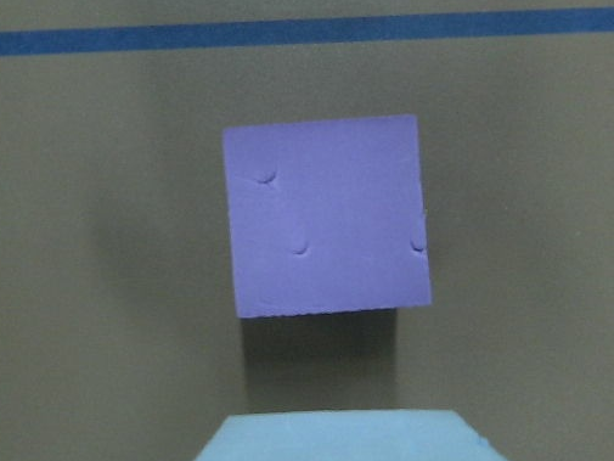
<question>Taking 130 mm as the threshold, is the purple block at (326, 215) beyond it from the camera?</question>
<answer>Yes.</answer>
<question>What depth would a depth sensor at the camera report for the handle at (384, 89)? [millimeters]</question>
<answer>No handle visible.</answer>
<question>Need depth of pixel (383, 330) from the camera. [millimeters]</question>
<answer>236</answer>
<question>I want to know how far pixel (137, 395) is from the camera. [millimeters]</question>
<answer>235</answer>
